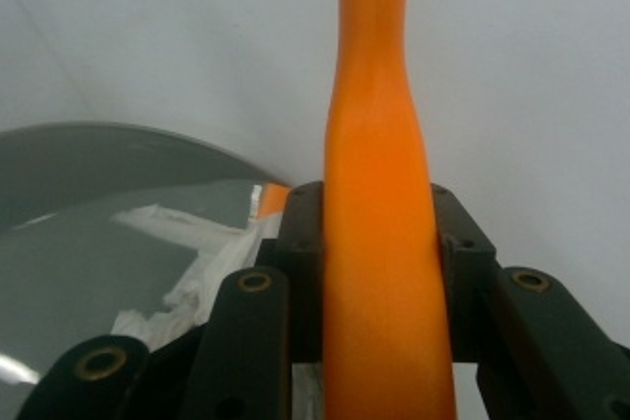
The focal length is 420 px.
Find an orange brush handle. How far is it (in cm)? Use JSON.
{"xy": [388, 350], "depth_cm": 7.3}
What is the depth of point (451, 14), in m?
0.20
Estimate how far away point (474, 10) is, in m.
0.20
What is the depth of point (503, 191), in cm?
15.7
